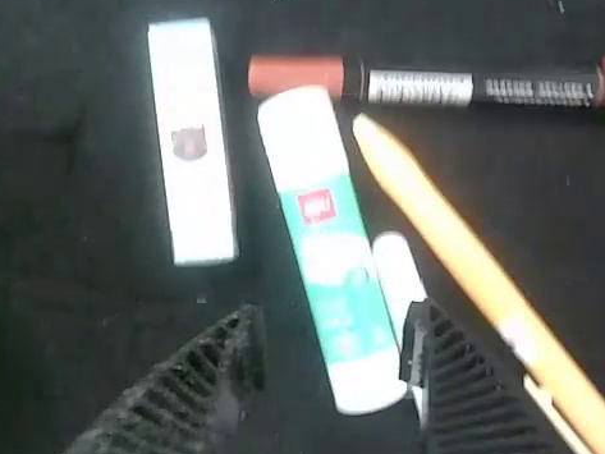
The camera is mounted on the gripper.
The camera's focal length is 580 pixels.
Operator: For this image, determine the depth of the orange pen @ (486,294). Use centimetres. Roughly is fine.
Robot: Seen from the camera, the orange pen @ (486,294) lies at a depth of 16 cm.
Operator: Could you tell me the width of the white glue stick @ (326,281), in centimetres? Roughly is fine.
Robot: The width of the white glue stick @ (326,281) is 2 cm.
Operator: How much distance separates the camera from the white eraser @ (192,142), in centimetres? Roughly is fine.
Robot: The distance between the lens and the white eraser @ (192,142) is 15 cm.
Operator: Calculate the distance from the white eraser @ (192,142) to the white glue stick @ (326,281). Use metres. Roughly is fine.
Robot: Taking depth into account, the white eraser @ (192,142) and the white glue stick @ (326,281) are 0.05 m apart.
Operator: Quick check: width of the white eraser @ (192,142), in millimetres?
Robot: To fit around the white eraser @ (192,142), the fingers should spread 17 mm.
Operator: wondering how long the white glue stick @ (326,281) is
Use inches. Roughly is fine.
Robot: In real life, the white glue stick @ (326,281) is about 3 in long.
